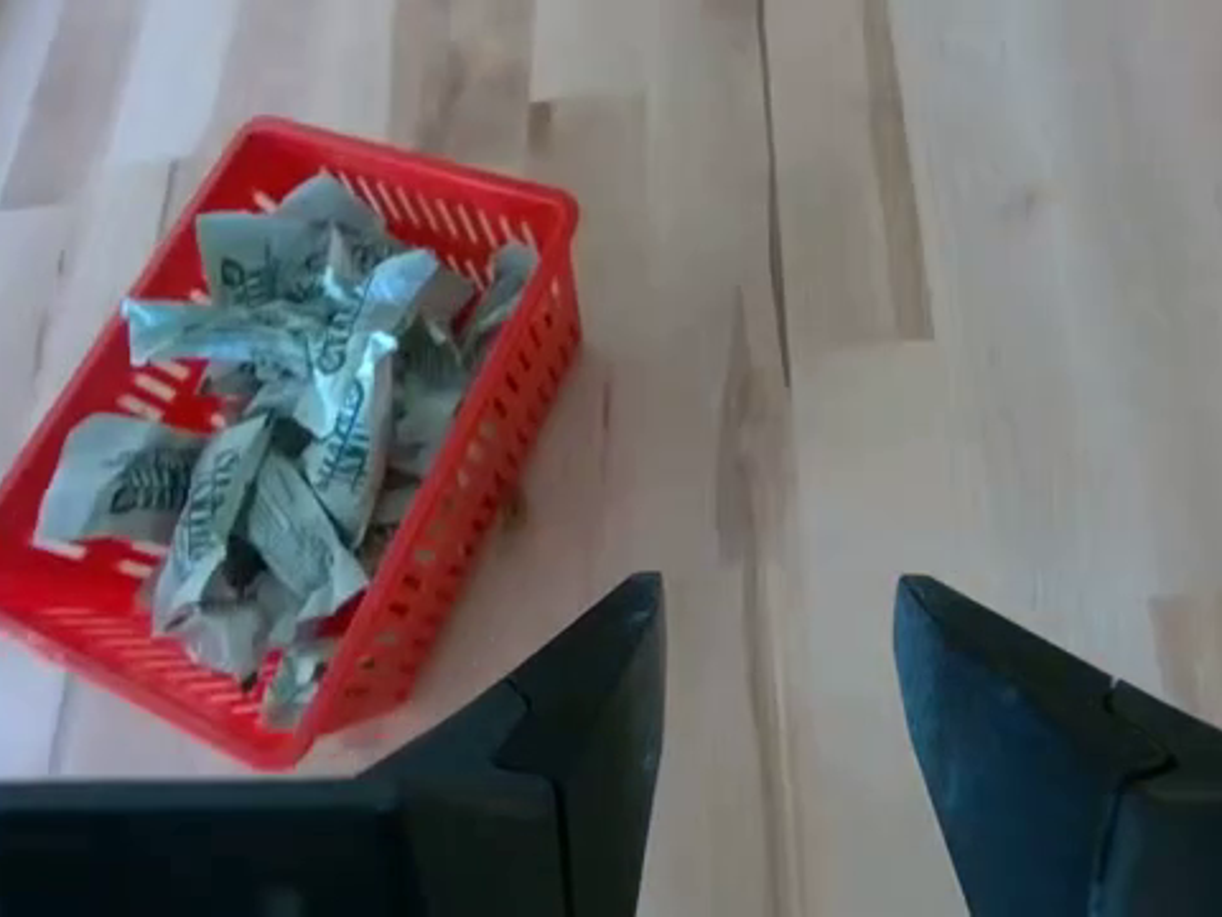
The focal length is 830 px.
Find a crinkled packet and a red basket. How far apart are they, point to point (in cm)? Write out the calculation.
Crinkled packet: at (120, 485), depth ≈ 21.2 cm
Red basket: at (52, 589), depth ≈ 21.4 cm
Offset across the image ≈ 3.4 cm
Depth offset = 21.4 - 21.2 = 0.2 cm
Distance = √(offset across the image² + depth offset²) = √(3.4² + 0.2²) = 3.4 cm
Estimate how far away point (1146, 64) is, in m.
0.263
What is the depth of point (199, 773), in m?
0.232
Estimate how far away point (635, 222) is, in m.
0.272
